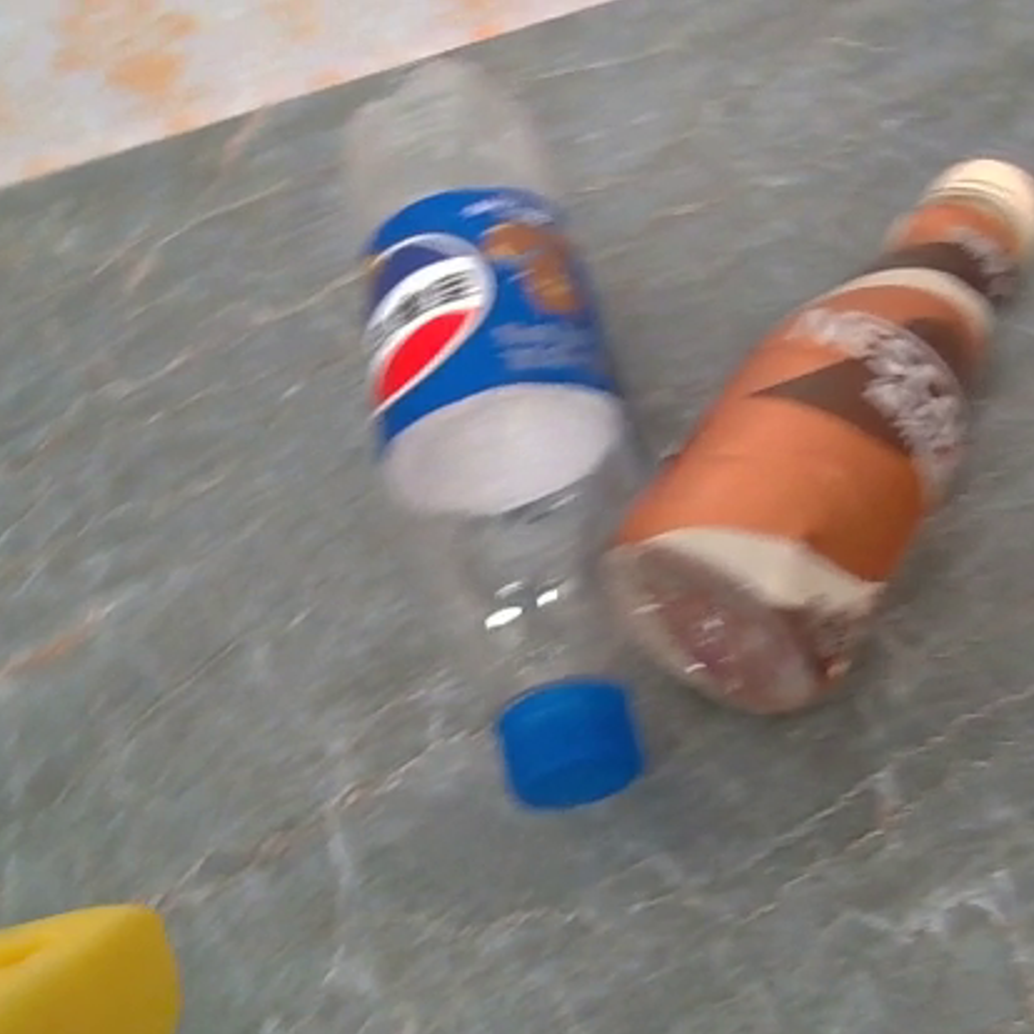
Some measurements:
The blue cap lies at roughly 20.2 cm from the camera.
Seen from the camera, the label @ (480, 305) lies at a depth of 24.7 cm.
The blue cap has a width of 2.8 cm.
